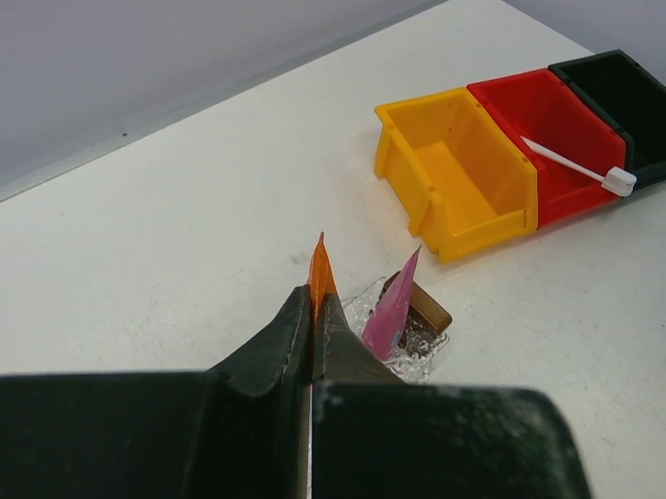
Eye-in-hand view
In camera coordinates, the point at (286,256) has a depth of seventeen inches.
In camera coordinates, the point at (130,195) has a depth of eighteen inches.
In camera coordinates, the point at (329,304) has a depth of five inches.
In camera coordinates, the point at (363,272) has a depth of seventeen inches.
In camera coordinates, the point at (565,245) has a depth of eighteen inches.
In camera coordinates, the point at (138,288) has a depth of sixteen inches.
